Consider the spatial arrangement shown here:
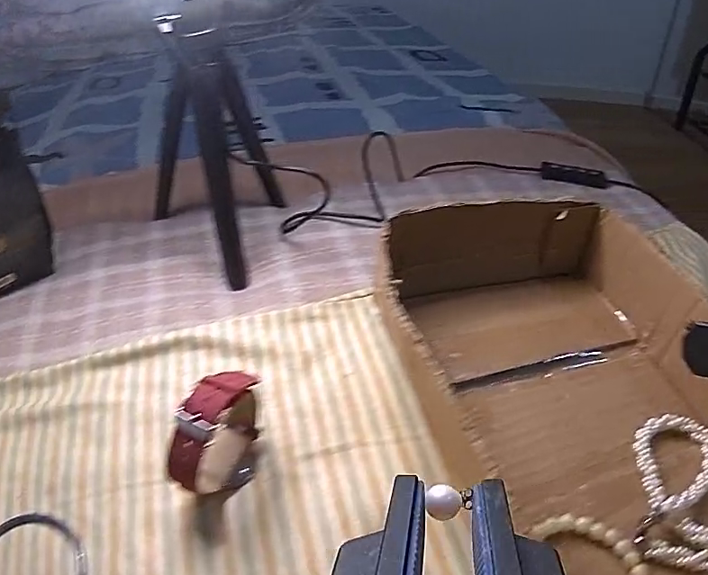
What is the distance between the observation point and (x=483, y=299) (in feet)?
1.166

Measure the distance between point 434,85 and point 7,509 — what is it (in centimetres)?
78.6

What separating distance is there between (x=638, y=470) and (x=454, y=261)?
6.75 inches

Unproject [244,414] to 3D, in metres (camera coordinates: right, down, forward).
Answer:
(-0.055, 0.061, 0.267)

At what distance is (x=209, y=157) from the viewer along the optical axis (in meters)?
0.365

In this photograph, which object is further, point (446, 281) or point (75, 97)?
point (75, 97)

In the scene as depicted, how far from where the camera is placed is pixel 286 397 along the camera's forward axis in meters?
0.298

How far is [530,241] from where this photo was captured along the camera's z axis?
36.0cm

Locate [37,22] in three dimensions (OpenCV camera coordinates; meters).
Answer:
(-0.625, -0.519, 0.856)

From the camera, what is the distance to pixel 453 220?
336 mm

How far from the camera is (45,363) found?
0.320 meters

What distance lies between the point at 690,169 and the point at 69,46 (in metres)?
1.663

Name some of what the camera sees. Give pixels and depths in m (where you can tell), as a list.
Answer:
- white pearl rope necklace [690,498]
- cream bead strand [622,552]
- tripod [213,147]: 0.363 m
- red-strap watch [214,445]
- pearl earring [440,502]
- dark bangle [30,567]

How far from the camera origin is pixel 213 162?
0.366 metres

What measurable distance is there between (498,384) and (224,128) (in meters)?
0.245

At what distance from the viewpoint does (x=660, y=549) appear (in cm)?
20.4

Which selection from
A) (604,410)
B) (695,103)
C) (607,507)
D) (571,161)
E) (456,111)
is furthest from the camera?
(695,103)

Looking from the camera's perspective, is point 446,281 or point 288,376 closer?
point 288,376
